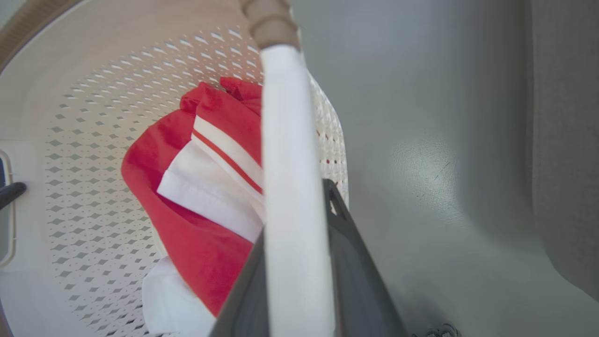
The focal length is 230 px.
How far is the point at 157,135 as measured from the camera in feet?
0.600
